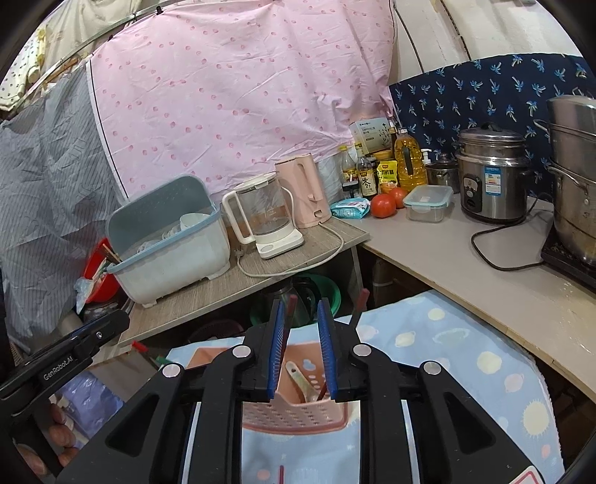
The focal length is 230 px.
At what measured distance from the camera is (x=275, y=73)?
0.722 meters

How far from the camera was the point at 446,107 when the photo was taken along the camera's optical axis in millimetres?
671

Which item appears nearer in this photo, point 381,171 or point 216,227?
point 216,227

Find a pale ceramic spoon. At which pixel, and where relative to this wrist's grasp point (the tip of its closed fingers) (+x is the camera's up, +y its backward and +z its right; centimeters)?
(302, 380), offset (-12.8, -13.2, 0.2)

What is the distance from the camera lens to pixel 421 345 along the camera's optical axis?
33.2 centimetres

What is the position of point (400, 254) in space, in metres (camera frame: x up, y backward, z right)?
(-0.010, -0.535, 0.249)

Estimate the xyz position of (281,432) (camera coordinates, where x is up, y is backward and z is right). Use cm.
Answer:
(-26.8, -26.3, -2.7)

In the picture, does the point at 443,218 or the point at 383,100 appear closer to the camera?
the point at 443,218

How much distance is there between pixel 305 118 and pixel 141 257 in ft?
2.559

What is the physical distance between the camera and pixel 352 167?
0.956 meters

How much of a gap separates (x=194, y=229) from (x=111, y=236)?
1.176 ft

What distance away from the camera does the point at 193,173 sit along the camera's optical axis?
2.464 ft

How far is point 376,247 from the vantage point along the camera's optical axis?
0.600 meters

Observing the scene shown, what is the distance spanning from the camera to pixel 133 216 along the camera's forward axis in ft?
2.143

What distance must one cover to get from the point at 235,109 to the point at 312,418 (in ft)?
3.008

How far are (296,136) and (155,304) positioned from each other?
2.635 feet

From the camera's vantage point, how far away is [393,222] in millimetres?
694

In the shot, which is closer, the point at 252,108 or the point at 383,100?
the point at 252,108
